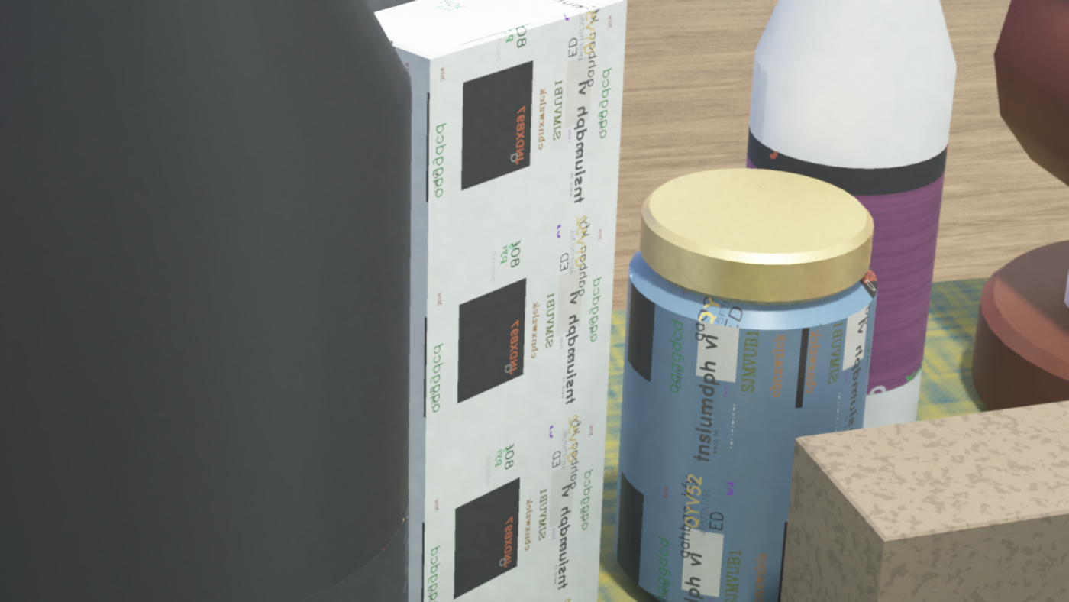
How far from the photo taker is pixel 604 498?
0.721 m

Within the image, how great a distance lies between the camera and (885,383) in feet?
2.311

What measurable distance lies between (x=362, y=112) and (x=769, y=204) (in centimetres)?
29.5

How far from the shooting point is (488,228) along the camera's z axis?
56.5 cm

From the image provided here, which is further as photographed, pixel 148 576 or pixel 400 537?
pixel 400 537

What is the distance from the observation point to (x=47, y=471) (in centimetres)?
36.1

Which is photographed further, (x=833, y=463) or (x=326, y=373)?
(x=833, y=463)

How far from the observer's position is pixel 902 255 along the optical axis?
687mm

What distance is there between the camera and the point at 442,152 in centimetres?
54.4

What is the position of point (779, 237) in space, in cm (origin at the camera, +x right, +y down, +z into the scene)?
(6.6, -1.7, 61.9)

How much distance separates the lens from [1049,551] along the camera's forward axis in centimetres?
58.4

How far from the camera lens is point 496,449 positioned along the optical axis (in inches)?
23.46

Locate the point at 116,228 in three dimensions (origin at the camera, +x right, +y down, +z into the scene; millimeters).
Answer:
(-62, -11, 341)

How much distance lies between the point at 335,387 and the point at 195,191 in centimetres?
4.6

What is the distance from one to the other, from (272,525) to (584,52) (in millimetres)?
228

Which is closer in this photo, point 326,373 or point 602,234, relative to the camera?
point 326,373

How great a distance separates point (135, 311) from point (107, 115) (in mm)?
30
